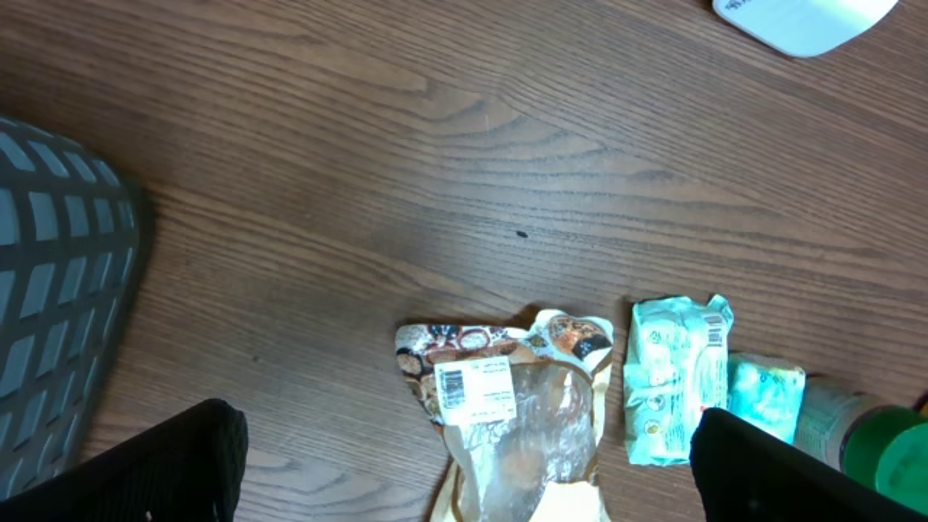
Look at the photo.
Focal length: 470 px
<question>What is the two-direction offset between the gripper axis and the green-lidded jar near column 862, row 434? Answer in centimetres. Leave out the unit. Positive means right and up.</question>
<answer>[25.7, -16.1]</answer>
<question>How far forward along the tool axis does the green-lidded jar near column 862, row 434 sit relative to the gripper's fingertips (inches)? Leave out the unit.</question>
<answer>6.0</answer>
